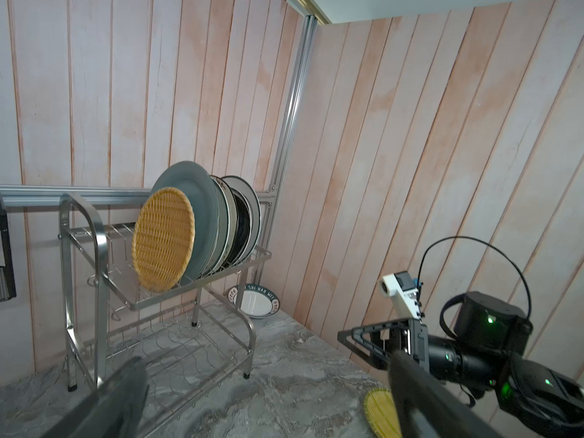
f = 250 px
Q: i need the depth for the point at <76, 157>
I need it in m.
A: about 0.463 metres
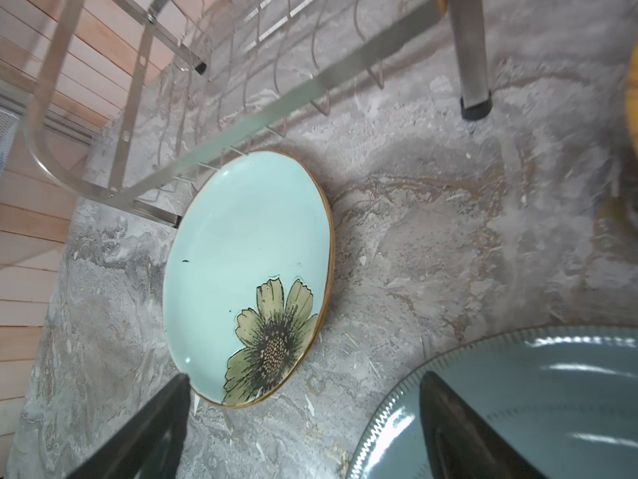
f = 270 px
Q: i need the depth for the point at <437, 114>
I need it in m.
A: about 0.183 metres
